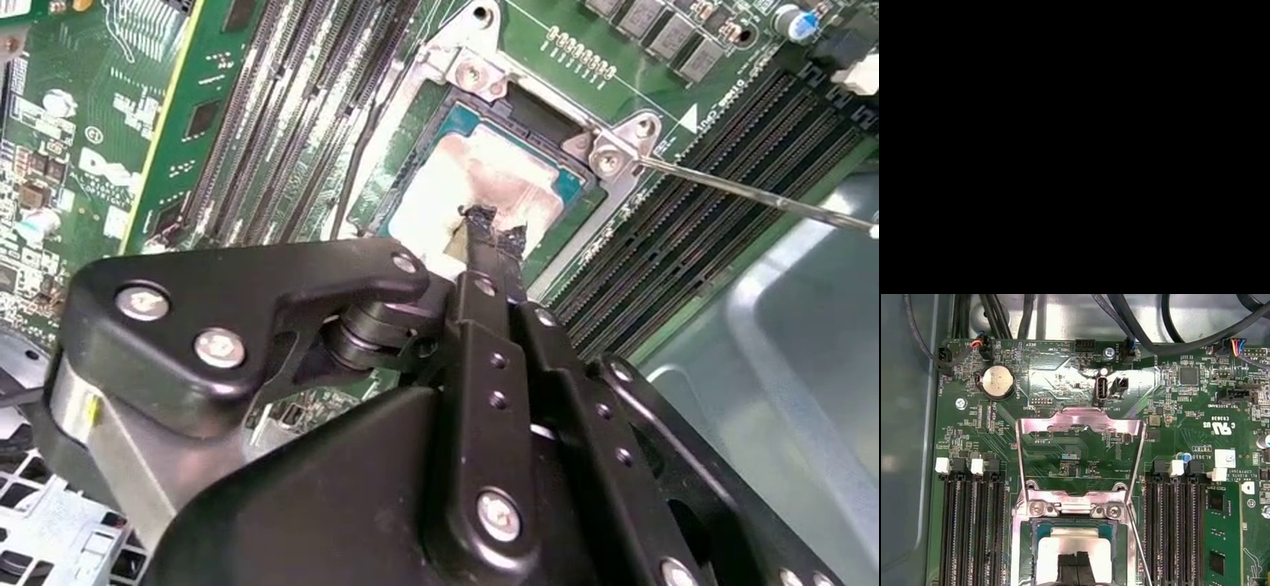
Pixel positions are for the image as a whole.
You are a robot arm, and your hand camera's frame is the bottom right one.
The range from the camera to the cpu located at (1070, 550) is 6.7 in.
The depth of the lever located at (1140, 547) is 7.1 in.
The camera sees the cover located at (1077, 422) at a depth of 7.3 in.
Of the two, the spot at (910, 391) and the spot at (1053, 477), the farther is the spot at (1053, 477).
